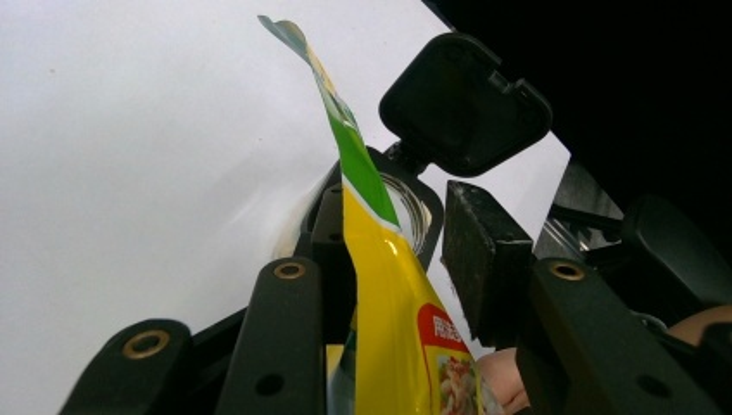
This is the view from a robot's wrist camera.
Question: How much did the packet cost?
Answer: I can't tell the packet's price from the photo.

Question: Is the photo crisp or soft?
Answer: Slightly soft and grainy

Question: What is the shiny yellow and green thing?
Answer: A plastic food packet

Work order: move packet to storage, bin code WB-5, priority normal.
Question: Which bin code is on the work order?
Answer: The bin code on the work order is WB-5.

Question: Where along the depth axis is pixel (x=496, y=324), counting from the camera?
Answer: about 3.4 inches

